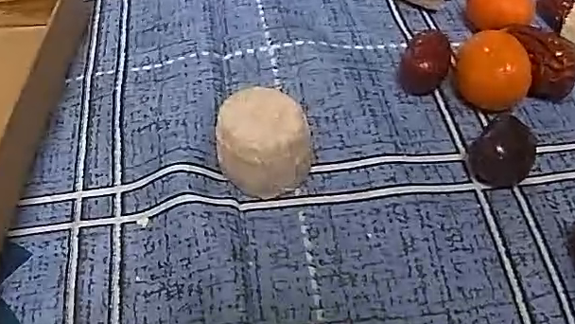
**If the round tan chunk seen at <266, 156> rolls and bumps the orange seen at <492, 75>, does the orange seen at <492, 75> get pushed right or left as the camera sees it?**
right

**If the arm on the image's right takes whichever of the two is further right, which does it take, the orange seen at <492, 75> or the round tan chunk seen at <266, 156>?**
the orange

